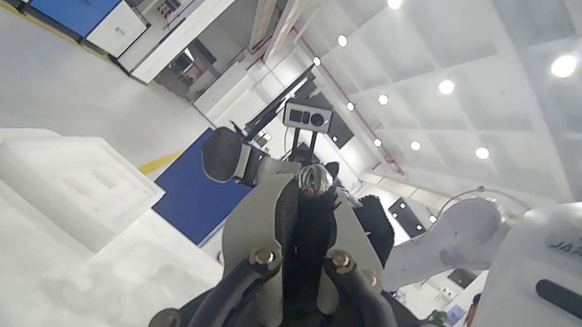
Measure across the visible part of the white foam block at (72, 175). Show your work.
Actual span ≈ 20.5 cm
Opposite edges: (28, 139), (130, 224)
Apparent span = √((130 − 28)² + (224 − 139)²) = 133 px
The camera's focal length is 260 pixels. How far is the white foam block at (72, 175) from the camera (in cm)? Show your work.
Distance from the camera = focal length × actual span ÷ apparent span = 260 × 20.5 ÷ 133 = 40.1 cm
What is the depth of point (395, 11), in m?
3.945
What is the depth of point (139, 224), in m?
0.553
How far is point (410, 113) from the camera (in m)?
5.361
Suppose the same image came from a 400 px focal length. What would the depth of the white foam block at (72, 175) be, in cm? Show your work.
Distance from the camera = focal length × actual span ÷ apparent span = 400 × 20.5 ÷ 133 = 61.7 cm
